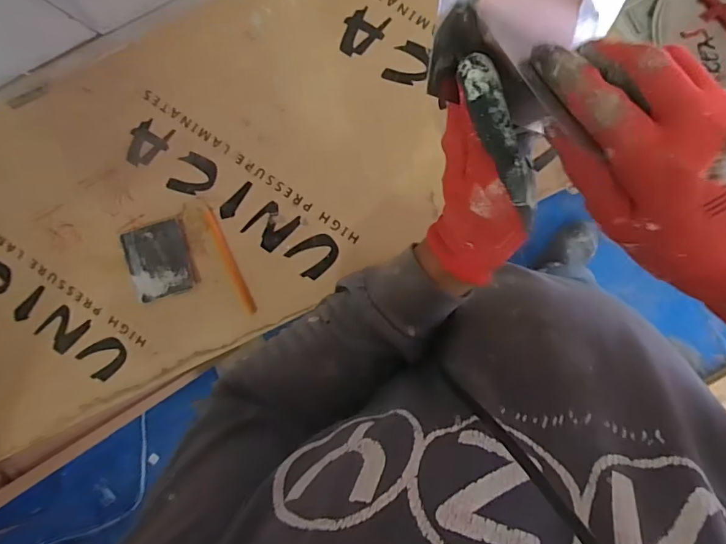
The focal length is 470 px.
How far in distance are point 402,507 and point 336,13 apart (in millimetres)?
530

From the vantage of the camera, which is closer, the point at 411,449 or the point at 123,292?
the point at 411,449

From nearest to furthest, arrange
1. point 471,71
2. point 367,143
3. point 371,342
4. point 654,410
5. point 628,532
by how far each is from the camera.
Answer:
point 628,532 < point 471,71 < point 654,410 < point 371,342 < point 367,143

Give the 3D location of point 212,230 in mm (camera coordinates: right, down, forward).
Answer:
(-184, -54, 593)

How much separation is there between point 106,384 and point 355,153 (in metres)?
0.43

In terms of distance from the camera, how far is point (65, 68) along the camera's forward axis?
613 mm

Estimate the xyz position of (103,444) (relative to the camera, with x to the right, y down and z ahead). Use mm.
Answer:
(-829, 546, 1641)

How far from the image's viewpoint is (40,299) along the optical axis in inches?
25.03

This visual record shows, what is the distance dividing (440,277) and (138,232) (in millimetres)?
433

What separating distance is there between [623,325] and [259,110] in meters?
0.46

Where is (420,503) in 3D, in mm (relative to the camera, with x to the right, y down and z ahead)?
(27, 101, 215)

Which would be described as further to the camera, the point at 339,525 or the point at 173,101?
the point at 173,101

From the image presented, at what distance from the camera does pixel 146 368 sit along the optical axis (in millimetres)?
621

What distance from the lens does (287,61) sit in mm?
554

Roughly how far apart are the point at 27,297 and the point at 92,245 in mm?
110

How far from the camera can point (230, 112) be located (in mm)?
571

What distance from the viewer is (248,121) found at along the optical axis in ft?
1.87

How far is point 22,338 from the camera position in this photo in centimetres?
64.8

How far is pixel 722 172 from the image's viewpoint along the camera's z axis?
0.614 feet

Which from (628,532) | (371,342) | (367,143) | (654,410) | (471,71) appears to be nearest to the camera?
(628,532)

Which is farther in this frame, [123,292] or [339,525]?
[123,292]

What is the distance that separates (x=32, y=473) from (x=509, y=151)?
2.828 ft

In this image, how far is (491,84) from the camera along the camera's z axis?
23.3 centimetres
